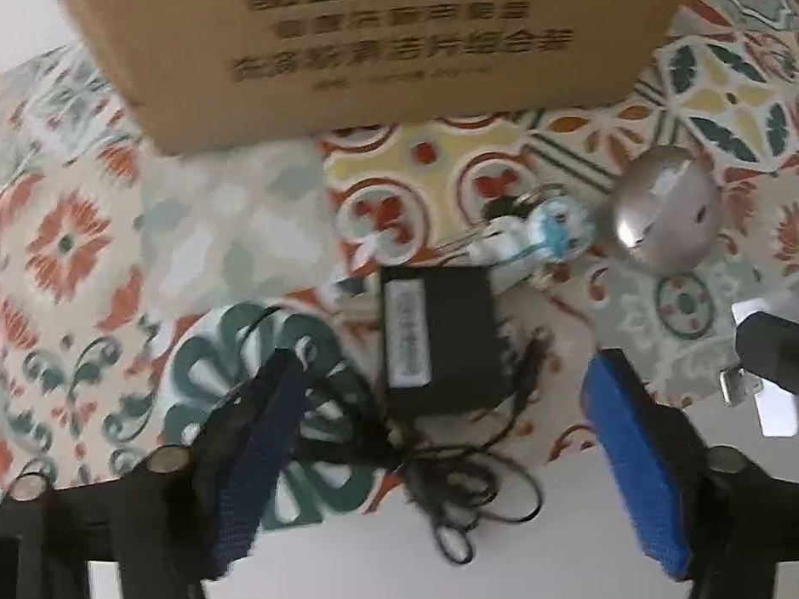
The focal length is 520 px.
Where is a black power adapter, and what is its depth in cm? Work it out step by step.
Location: (442, 339)
Endpoints: (442, 266), (447, 415)
Apparent span = √((447 − 442)² + (415 − 266)²) = 149 px
Physical span ≈ 5.3 cm
Depth = focal length × physical span / apparent span = 520 × 5.3 / 149 = 18.5 cm
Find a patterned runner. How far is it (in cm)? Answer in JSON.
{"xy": [19, 233], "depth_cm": 20.6}
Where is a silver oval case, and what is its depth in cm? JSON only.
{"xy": [665, 220], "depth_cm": 19.8}
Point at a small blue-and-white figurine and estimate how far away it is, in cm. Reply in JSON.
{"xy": [538, 237], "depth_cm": 19.8}
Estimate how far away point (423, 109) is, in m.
0.229
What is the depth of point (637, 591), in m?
0.162
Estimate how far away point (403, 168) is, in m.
0.233
